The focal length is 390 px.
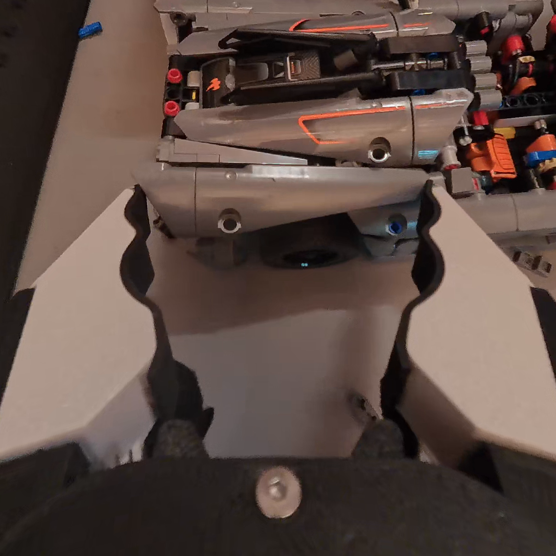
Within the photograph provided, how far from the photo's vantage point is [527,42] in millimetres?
180

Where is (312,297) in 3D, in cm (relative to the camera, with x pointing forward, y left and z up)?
(19.5, -1.7, -0.7)

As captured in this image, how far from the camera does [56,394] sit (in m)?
0.07

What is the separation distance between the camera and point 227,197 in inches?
5.33

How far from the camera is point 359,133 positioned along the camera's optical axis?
0.441 feet

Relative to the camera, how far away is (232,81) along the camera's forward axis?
0.14m

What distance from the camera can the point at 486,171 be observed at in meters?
0.17

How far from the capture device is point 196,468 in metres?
0.06

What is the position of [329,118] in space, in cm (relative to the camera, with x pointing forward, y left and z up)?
(13.2, -1.8, 5.8)

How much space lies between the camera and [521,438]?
0.06 meters

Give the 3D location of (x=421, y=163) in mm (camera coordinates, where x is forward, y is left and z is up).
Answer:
(143, -54, 44)

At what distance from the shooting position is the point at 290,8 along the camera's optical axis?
154mm
